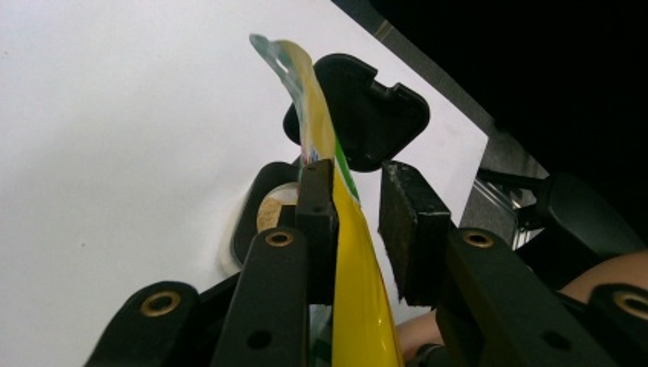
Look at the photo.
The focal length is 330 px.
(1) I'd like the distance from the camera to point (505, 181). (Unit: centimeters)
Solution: 130.0 centimeters
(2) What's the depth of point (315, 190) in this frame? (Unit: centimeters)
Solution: 9.3 centimeters
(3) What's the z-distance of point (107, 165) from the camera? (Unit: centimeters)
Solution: 25.1 centimeters
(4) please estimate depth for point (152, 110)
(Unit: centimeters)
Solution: 27.8 centimeters
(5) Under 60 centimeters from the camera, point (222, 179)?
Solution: yep
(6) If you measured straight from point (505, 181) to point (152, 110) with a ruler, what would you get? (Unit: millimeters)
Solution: 1340 millimeters
